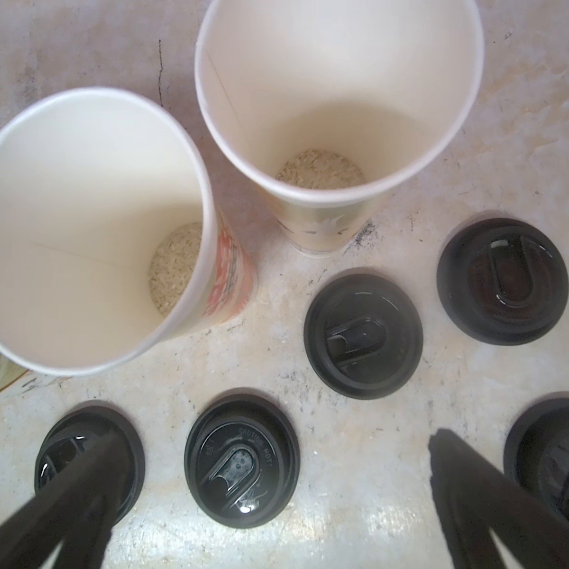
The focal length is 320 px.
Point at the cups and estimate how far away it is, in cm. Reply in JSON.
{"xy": [81, 231], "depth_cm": 15.6}
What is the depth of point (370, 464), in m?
0.243
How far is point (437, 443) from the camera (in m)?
0.093
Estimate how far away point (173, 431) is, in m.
0.261
